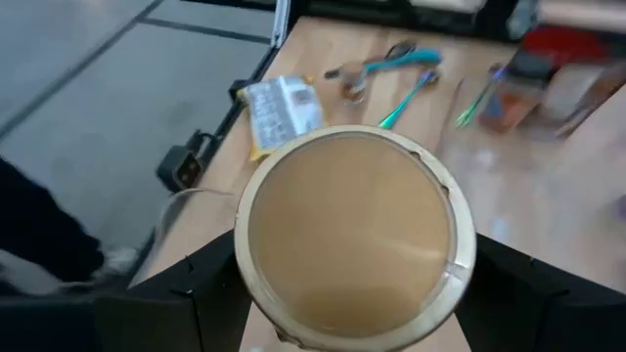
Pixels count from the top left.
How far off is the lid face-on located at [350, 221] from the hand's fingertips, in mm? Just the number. 29
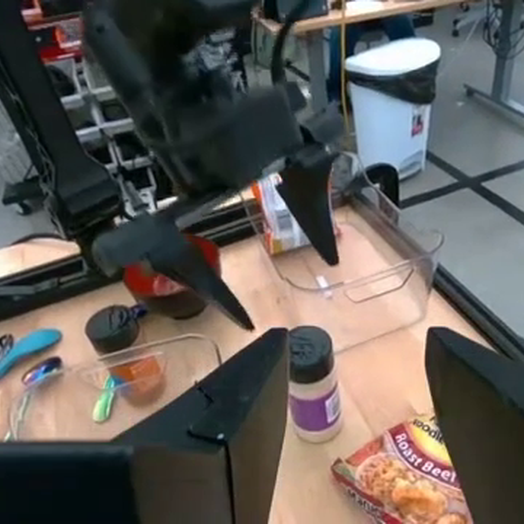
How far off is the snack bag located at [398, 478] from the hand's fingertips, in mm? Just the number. 280
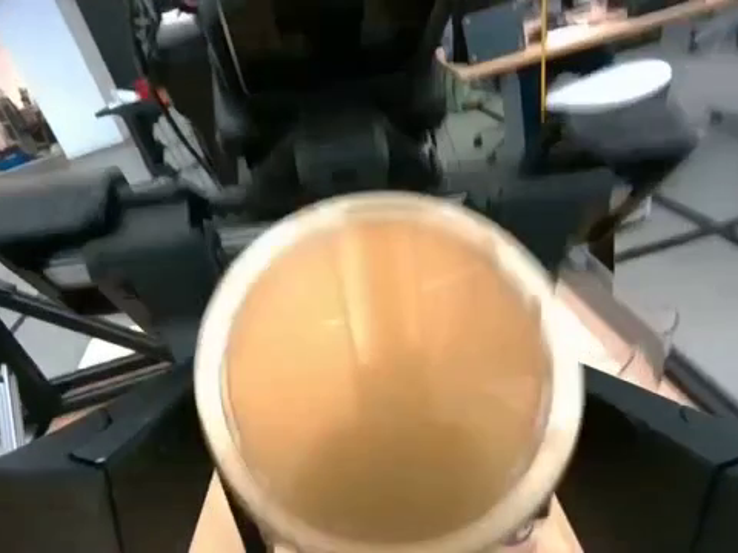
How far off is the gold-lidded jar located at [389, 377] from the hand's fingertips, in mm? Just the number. 23
